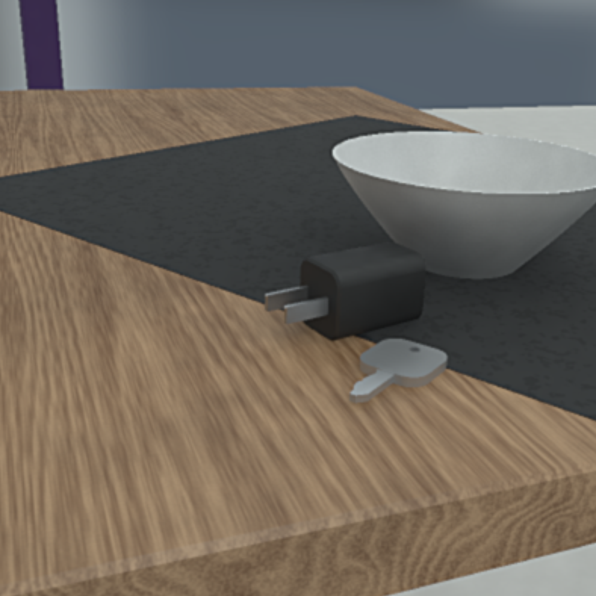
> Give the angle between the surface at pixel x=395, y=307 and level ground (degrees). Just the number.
90
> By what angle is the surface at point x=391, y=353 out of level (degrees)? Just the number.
0
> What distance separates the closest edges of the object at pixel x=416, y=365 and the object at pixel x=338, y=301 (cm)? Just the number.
1
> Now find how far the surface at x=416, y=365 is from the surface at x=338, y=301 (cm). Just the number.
4
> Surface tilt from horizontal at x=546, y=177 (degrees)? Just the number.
53
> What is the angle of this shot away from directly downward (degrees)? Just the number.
68
